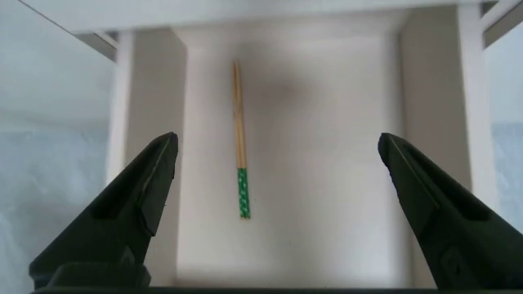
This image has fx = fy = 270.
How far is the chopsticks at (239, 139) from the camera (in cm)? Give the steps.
True size ≈ 23.5 cm
Opposite edges: (234, 62), (245, 218)
Size in the image = √((245 − 234)² + (218 − 62)²) = 156 px
Distance = focal length × true size ÷ size in the image = 270 × 23.5 ÷ 156 = 40.7 cm
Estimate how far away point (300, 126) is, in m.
0.402
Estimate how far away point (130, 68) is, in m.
0.290
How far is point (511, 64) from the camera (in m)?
0.261
